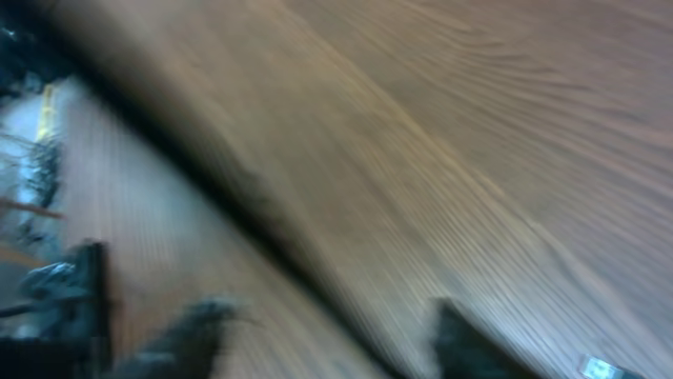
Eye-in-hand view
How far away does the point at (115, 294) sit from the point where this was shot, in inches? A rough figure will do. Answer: The point at (115, 294) sits about 14 inches away.
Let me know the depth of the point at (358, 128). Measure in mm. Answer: It's 355 millimeters away.
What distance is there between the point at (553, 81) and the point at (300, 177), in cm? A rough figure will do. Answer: Best guess: 25 centimeters.
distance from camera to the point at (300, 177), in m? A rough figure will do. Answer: 0.35 meters from the camera.
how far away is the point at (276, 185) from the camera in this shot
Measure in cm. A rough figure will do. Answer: The camera is 36 centimeters from the point at (276, 185).
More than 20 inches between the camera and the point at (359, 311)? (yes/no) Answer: No
